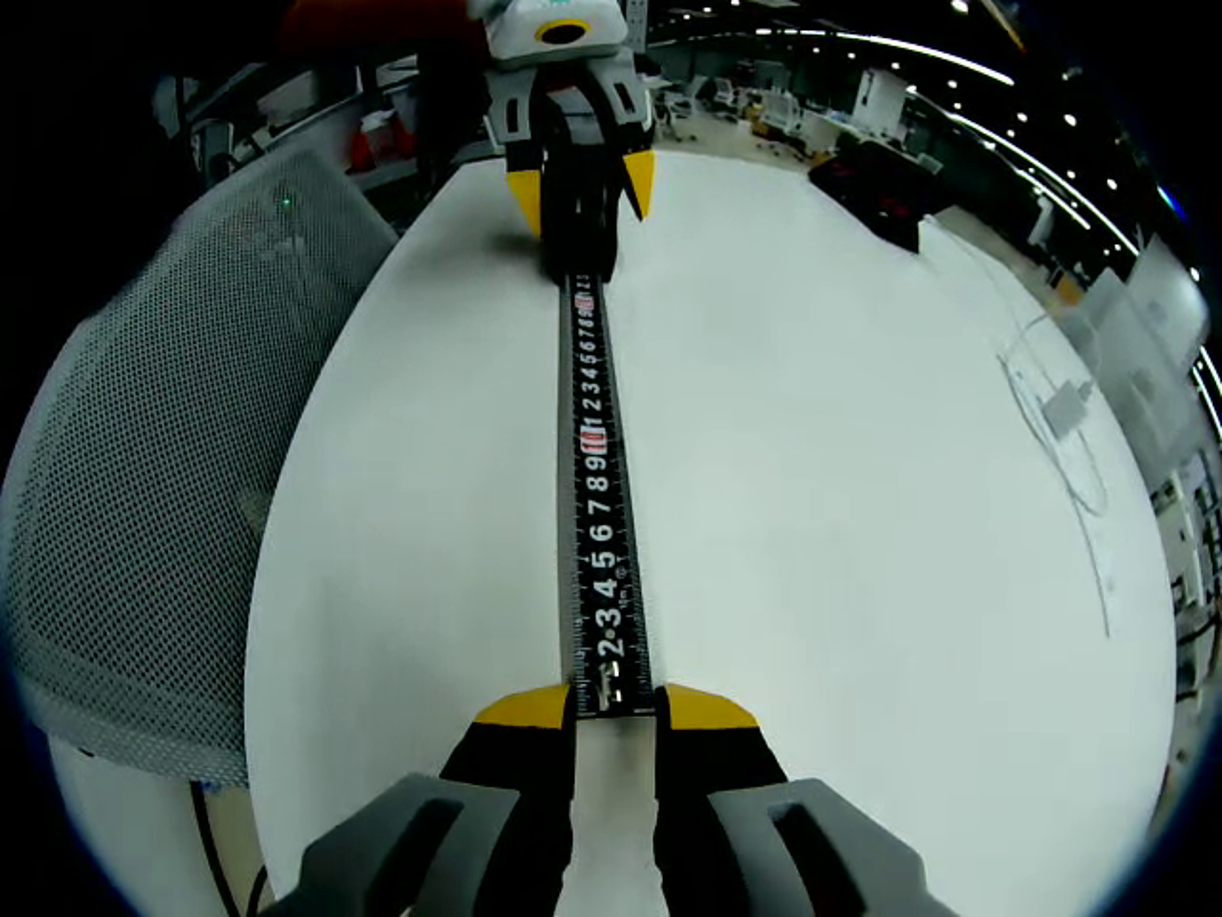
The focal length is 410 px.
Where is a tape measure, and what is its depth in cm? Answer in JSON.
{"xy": [613, 679], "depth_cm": 11.6}
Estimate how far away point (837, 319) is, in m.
0.23
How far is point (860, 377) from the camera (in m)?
0.20
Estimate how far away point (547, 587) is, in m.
0.14
